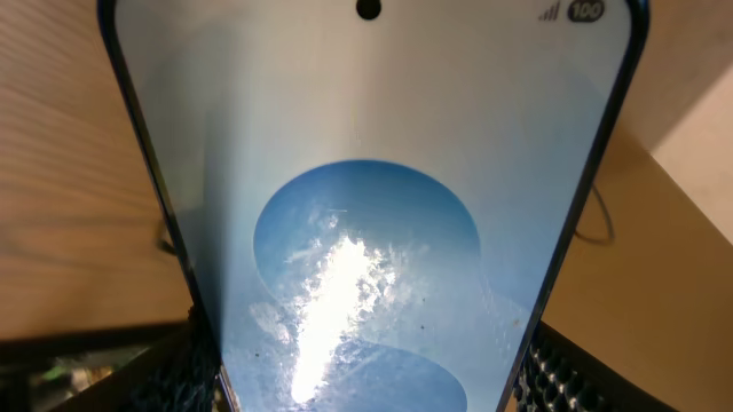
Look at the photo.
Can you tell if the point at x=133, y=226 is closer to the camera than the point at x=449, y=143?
Nope.
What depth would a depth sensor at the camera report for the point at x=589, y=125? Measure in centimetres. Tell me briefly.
Looks like 6.2 centimetres.
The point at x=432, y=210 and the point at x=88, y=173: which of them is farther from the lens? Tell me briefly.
The point at x=88, y=173, by depth.
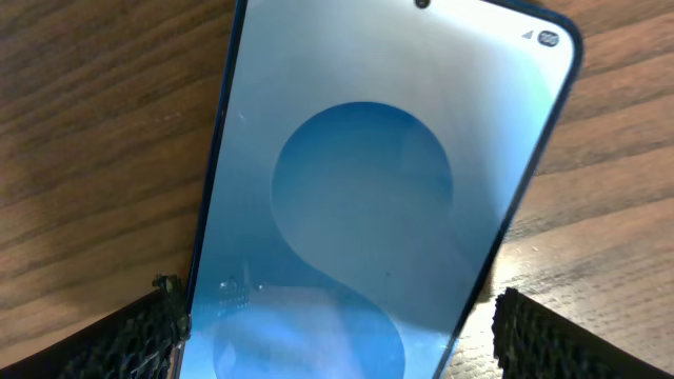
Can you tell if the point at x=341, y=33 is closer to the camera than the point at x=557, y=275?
Yep.
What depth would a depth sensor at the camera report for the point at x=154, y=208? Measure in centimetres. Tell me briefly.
Looks like 9.3 centimetres.
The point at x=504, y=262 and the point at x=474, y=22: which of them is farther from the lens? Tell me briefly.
The point at x=504, y=262, by depth.
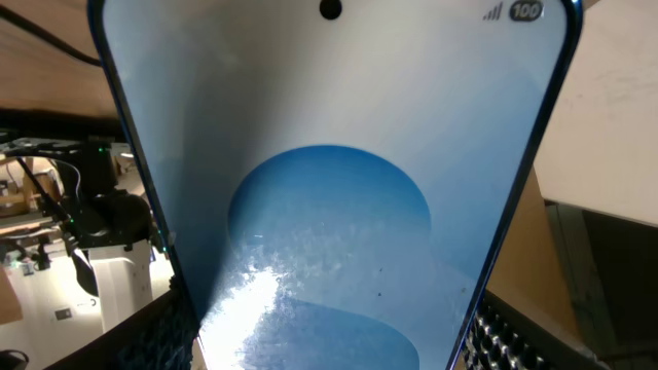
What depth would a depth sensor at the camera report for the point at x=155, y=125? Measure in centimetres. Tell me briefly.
Looks like 6.7 centimetres.
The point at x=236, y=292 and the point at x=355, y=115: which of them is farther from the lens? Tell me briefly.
The point at x=236, y=292, by depth.
